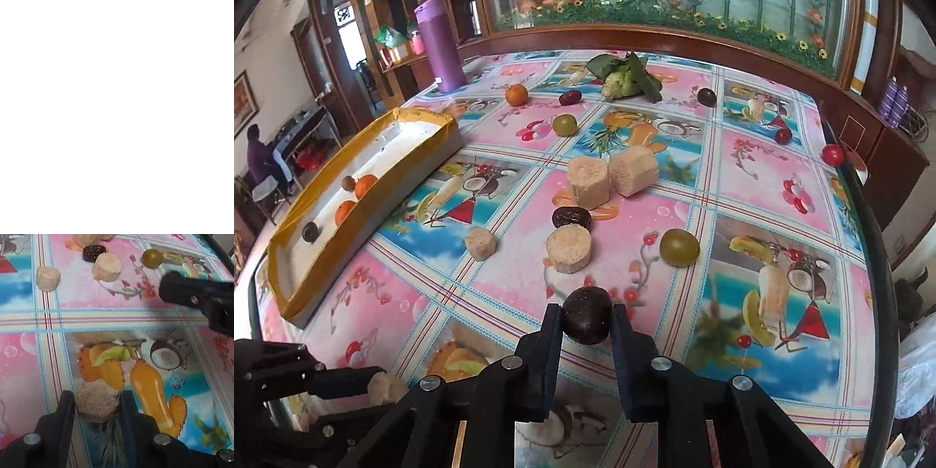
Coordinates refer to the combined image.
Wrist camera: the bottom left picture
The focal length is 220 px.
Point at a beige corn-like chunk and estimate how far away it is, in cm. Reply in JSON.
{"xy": [97, 398], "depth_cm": 11.3}
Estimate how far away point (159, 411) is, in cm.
15.4
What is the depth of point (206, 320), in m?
0.23
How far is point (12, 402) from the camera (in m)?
0.13
